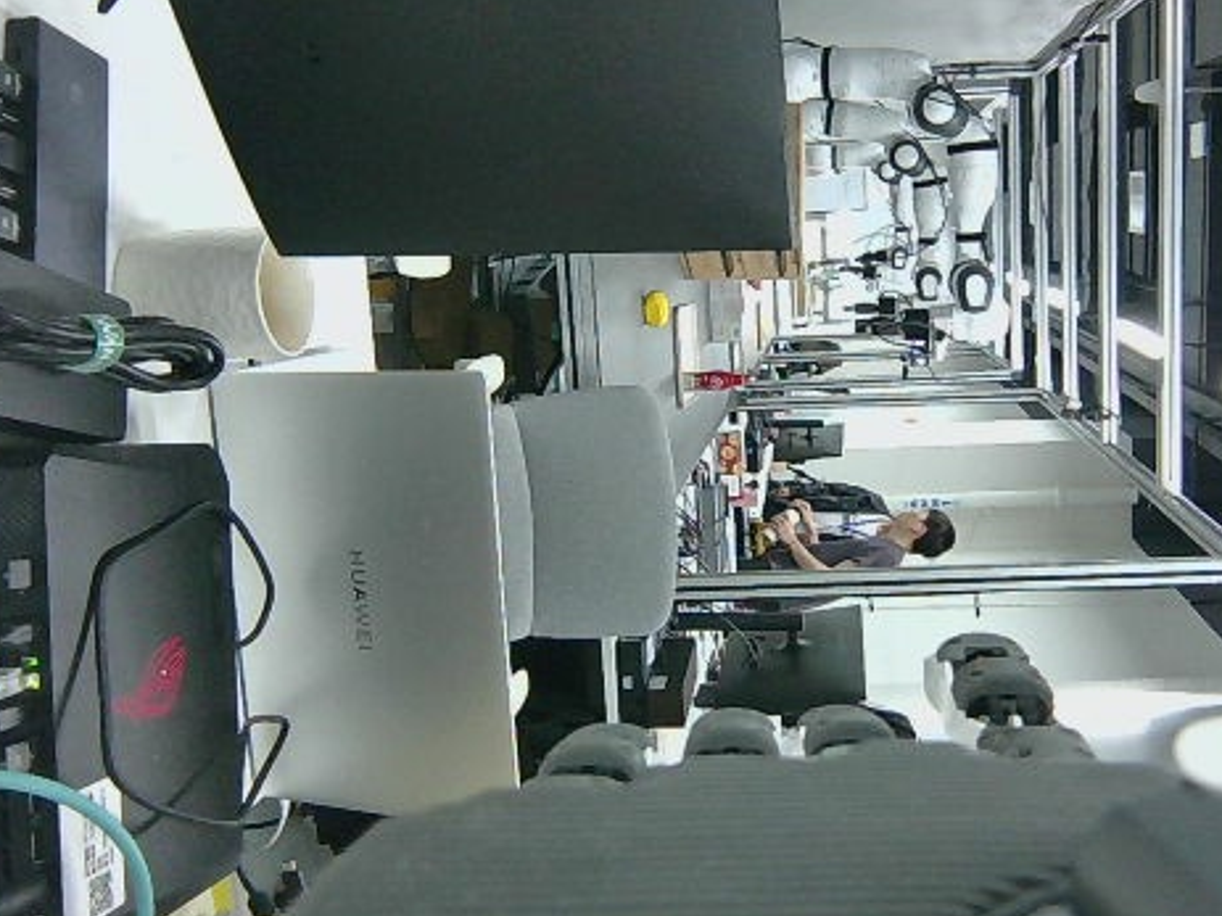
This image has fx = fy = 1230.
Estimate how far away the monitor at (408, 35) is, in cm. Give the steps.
Physical span ~ 32.7 cm
Edges: (188, 45), (776, 20)
Span in the image = sqrt((776 - 188)**2 + (45 - 20)**2) = 589 px
Distance from the camera = focal length * physical span / span in the image = 1230 * 32.7 / 589 = 68.3 cm
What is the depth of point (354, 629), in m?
0.827
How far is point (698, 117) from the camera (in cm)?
68.2
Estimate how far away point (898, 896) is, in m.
0.089
